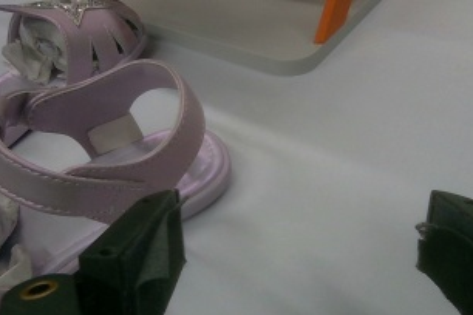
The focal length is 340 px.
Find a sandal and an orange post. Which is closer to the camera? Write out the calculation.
Sandal: pixel (141, 165), depth ~ 11.7 cm
Orange post: pixel (328, 19), depth ~ 22.9 cm
Depths: 11.7 < 22.9
Closer: sandal
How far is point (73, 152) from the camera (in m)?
0.196
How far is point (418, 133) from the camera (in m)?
0.192
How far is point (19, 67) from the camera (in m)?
0.241
